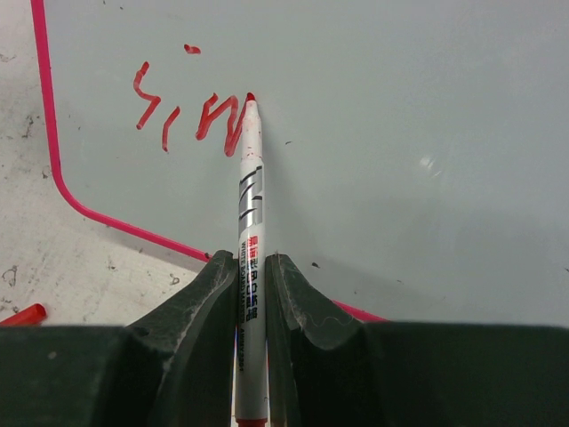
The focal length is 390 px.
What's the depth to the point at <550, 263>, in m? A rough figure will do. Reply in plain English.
About 0.17 m.
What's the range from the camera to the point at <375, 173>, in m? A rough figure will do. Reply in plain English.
Looks like 0.17 m.
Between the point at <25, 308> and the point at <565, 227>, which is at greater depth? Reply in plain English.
I think the point at <25, 308>.
